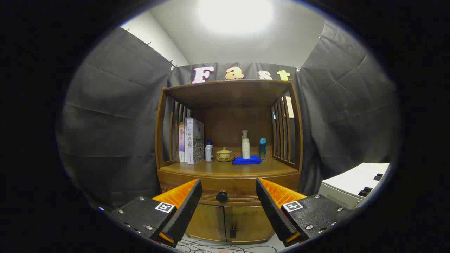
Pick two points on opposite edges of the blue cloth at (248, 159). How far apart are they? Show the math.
Physical size ≈ 12.5 cm
Edges: (234, 160), (260, 159)
Size in the image = √((260 − 234)² + (160 − 159)²) = 26 px
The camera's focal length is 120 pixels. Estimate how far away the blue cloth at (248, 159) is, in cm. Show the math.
Distance from the camera = focal length × physical size / size in the image = 120 × 12.5 / 26 = 57.7 cm
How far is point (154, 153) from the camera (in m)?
0.895
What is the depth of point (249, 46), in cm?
159.8
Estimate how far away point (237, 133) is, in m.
0.711
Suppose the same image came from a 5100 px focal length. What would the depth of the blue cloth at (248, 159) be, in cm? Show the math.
Distance from the camera = focal length × physical size / size in the image = 5100 × 12.5 / 26 = 2451.9 cm
